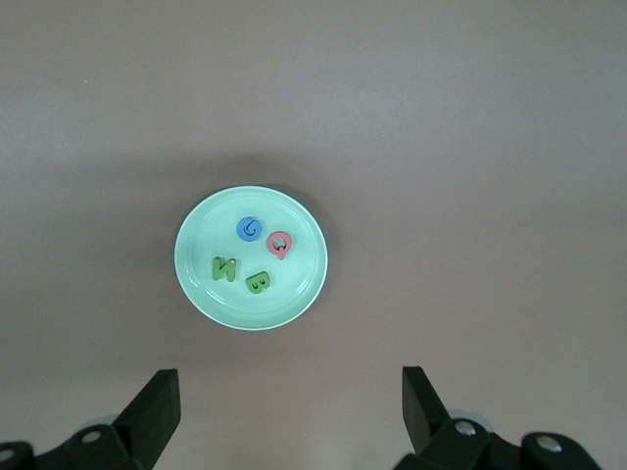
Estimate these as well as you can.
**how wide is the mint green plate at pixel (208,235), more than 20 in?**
No.

